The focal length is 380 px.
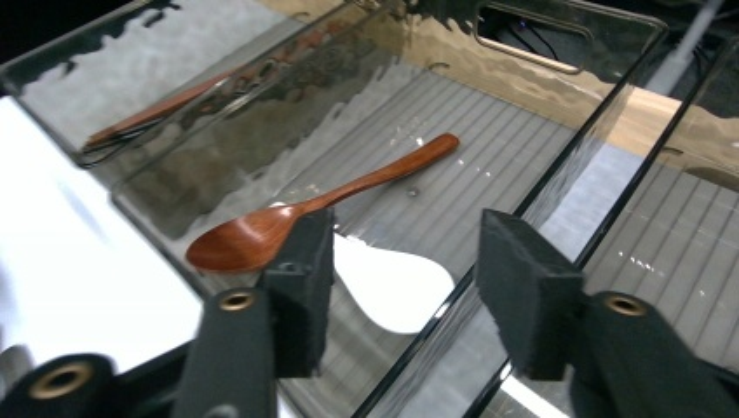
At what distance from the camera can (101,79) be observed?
0.301 meters

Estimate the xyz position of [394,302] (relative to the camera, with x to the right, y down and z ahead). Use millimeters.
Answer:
(13, 47, 191)

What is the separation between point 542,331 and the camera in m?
0.070

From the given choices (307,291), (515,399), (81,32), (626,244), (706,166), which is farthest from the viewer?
(81,32)

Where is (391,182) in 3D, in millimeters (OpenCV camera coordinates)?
(15, -18, 253)

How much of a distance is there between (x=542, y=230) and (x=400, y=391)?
133 mm

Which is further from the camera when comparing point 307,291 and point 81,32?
point 81,32

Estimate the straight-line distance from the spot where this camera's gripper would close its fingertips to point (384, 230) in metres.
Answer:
0.118

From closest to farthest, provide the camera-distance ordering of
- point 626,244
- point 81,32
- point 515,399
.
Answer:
1. point 515,399
2. point 626,244
3. point 81,32

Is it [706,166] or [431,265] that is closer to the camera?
[431,265]

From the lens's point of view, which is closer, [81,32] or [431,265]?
[431,265]

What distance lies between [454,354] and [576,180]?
132 mm

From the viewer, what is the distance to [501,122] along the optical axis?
273mm

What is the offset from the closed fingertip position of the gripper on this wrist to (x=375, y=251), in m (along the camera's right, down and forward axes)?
(-0.005, 0.017, 0.098)

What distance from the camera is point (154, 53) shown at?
0.321 metres

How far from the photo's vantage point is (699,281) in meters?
0.192

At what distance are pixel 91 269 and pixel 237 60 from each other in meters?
0.227

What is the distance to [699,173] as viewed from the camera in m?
0.232

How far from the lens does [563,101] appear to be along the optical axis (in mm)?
265

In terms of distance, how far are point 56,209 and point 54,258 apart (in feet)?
0.154

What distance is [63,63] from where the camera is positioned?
10.94 inches

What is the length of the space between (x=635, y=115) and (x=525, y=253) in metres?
0.219

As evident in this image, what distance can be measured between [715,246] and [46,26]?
756 mm

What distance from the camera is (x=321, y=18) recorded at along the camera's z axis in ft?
0.809

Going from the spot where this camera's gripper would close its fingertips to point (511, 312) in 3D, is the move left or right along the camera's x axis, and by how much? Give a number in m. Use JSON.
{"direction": "right", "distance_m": 0.021}

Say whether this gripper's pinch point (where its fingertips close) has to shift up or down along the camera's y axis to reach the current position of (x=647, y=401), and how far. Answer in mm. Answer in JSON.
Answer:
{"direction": "down", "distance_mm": 17}

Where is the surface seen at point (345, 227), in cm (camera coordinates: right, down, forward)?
(-1.4, 1.1, 23.7)
